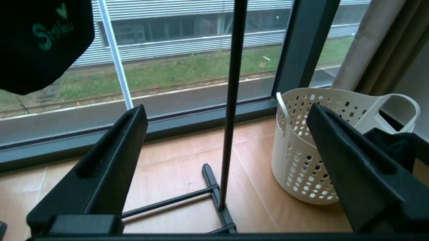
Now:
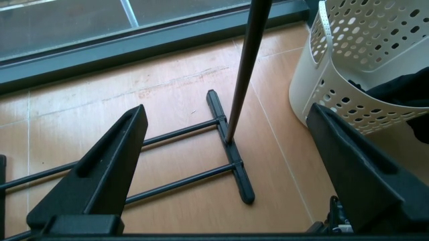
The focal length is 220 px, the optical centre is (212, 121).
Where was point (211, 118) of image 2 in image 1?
[205, 187]
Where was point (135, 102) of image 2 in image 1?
[141, 174]
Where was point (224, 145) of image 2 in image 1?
[218, 211]
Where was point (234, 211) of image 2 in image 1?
out of view
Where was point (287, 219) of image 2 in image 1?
out of view
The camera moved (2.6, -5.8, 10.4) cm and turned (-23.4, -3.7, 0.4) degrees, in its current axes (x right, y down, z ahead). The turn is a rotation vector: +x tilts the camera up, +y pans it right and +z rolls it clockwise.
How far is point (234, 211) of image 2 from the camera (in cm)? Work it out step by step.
Match in image 1: out of view, so can't triangulate
Estimated depth ≈ 40.8 cm
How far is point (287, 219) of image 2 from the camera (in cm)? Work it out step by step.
Match in image 1: out of view, so can't triangulate
Estimated depth ≈ 40.2 cm
